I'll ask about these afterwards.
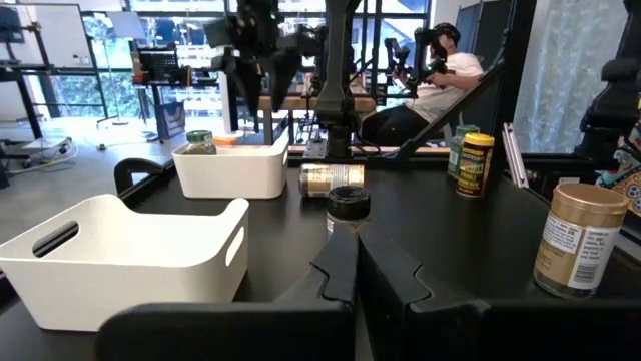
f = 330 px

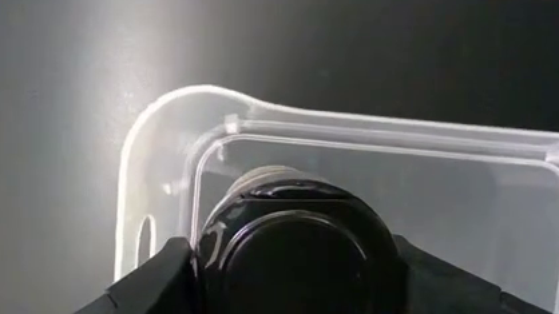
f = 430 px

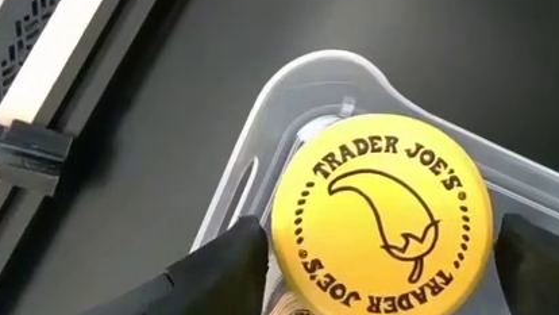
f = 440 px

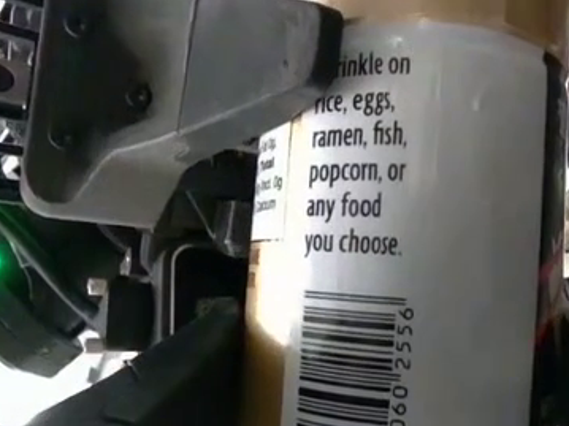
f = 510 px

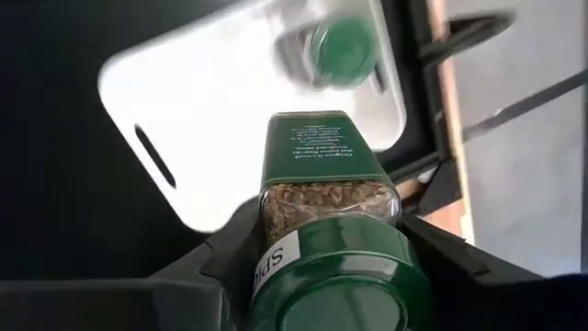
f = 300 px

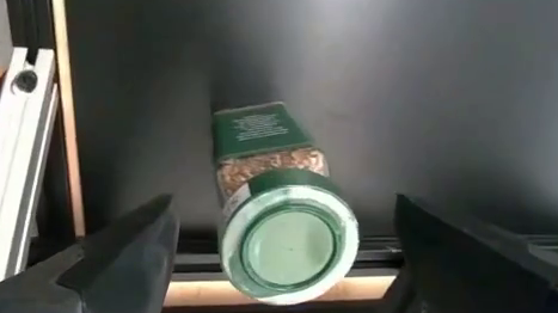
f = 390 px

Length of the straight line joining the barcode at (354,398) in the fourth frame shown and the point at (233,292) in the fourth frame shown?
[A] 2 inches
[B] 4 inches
[B]
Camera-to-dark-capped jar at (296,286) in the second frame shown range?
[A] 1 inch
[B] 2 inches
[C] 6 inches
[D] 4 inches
[D]
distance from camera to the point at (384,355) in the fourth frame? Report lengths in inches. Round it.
3 inches
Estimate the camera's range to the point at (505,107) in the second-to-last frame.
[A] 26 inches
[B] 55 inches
[B]
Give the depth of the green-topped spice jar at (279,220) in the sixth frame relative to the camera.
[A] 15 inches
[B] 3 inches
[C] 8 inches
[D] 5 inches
[D]
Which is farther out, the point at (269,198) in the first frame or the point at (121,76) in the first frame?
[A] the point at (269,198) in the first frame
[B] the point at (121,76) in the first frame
[B]
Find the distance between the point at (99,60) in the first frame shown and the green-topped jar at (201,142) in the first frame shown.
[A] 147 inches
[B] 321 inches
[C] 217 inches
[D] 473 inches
[A]
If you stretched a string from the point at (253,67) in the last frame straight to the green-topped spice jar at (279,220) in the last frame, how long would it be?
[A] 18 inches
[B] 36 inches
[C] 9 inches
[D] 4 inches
[D]
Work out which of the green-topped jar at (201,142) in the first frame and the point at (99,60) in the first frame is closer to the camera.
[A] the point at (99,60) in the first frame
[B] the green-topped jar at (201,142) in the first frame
[B]
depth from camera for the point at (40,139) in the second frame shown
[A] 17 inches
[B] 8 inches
[B]
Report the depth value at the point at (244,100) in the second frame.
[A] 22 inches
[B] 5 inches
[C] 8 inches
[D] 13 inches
[C]
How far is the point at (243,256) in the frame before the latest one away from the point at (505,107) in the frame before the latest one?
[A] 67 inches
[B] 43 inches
[A]
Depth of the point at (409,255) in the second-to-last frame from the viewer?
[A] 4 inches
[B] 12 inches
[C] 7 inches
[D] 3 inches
[D]
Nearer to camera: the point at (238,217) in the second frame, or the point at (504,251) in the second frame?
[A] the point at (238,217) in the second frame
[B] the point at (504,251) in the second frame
[A]
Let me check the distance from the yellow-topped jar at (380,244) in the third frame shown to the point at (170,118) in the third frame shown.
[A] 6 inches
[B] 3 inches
[A]
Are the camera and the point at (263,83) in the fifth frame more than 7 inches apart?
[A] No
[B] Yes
[B]
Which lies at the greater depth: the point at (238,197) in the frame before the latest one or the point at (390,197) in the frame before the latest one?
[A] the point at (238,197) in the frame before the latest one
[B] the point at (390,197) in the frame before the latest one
[A]
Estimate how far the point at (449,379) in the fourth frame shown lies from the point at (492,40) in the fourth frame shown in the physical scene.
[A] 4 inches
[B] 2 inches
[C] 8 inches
[B]
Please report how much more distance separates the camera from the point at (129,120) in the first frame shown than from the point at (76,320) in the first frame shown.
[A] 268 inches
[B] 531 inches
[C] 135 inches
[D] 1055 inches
[C]
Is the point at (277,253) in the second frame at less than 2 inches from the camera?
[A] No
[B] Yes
[A]
